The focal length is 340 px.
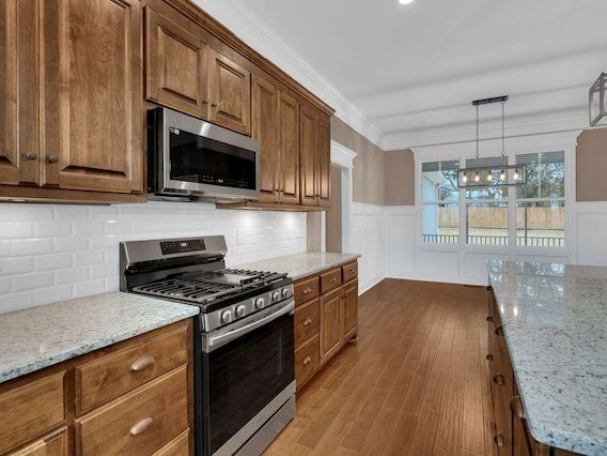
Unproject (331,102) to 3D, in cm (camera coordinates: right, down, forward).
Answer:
(37, -167, 449)

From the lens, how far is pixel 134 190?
1.63m

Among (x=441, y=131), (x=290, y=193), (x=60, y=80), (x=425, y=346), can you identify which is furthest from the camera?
(x=441, y=131)

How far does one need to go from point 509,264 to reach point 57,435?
3080 mm

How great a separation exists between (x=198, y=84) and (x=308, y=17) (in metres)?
1.46

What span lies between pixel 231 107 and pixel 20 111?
122 cm

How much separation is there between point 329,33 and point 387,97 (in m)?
1.93

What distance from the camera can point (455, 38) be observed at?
3.20 m

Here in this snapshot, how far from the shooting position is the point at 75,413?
3.61 ft

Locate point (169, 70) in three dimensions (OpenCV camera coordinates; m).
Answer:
(-0.71, -0.83, 1.77)

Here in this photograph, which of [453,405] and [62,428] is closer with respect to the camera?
[62,428]

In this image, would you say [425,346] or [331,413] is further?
[425,346]

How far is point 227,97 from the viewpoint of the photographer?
2191 millimetres

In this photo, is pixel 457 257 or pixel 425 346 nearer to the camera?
pixel 425 346

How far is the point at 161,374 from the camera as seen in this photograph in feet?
4.59

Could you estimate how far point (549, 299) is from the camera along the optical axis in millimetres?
1701

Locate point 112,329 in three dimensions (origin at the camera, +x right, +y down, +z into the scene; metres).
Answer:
(-0.71, 0.38, 1.24)

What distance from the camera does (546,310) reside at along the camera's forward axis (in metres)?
1.49

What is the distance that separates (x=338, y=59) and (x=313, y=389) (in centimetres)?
323

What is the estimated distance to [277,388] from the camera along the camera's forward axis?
2095 millimetres

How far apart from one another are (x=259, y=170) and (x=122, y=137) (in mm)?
1010

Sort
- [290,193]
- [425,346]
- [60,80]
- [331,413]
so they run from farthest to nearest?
[425,346] → [290,193] → [331,413] → [60,80]

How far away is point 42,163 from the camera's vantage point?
4.15ft
